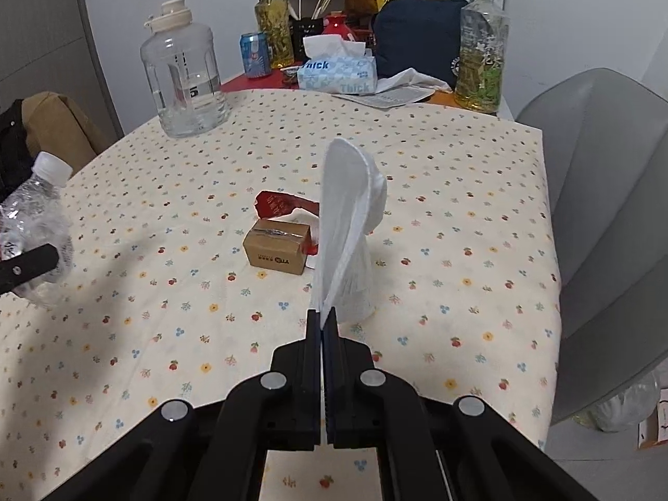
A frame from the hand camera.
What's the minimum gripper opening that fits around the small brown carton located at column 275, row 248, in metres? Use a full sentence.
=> The small brown carton located at column 275, row 248 is roughly 0.051 metres across.
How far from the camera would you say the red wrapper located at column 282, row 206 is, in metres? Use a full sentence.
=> From the viewpoint of this photo, the red wrapper located at column 282, row 206 is 0.250 metres away.
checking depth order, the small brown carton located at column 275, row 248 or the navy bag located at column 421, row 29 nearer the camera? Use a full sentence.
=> Of the small brown carton located at column 275, row 248 and the navy bag located at column 421, row 29, the lower depth value goes to the small brown carton.
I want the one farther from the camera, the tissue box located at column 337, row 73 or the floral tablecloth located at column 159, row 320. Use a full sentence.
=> When the tissue box located at column 337, row 73 and the floral tablecloth located at column 159, row 320 are compared by camera distance, the farther is the tissue box.
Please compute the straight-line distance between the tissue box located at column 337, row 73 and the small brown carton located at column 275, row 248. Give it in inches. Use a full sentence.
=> Measured point to point, the tissue box located at column 337, row 73 and the small brown carton located at column 275, row 248 are 15.9 inches apart.
